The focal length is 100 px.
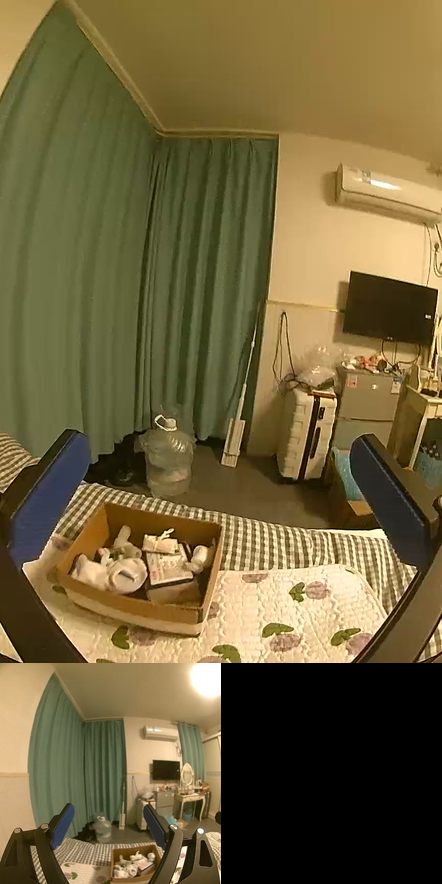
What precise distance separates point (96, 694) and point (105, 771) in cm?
158.8

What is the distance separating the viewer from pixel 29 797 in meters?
0.600

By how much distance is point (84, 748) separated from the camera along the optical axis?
2.243m

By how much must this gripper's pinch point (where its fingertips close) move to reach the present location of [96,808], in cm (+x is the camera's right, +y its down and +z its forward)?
(-30.7, 73.0, 210.6)

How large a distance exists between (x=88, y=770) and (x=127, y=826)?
149.7 cm

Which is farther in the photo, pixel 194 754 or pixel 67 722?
pixel 194 754

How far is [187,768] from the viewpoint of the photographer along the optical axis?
6.680 ft

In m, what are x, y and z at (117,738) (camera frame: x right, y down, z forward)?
(0.154, -0.799, 2.280)

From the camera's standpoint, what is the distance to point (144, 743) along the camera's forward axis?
2.212 m

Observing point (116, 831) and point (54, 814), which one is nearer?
point (54, 814)

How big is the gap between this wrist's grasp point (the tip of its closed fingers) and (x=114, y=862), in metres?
0.495

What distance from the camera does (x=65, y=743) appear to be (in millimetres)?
1382

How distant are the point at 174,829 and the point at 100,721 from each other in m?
2.625

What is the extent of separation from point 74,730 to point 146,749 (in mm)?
1547

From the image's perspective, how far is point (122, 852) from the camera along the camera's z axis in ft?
1.316

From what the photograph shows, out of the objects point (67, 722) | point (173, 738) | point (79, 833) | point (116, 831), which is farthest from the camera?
point (173, 738)

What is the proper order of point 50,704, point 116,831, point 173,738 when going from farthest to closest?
point 173,738
point 116,831
point 50,704

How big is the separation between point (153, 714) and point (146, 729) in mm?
496

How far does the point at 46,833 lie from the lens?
2.44 inches

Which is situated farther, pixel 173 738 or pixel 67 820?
pixel 173 738

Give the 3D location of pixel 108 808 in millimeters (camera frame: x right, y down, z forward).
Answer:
(-48, 771, 2219)

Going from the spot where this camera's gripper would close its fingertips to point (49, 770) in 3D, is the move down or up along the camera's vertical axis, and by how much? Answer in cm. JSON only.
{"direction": "up", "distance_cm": 7.5}

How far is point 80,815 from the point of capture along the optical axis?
1.835 metres

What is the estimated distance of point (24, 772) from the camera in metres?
0.571

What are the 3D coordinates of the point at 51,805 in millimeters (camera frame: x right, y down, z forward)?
(-650, 356, 995)

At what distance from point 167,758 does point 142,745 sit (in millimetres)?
666

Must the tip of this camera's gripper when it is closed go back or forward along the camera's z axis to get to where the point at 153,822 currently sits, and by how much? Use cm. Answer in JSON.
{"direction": "back", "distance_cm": 4.4}
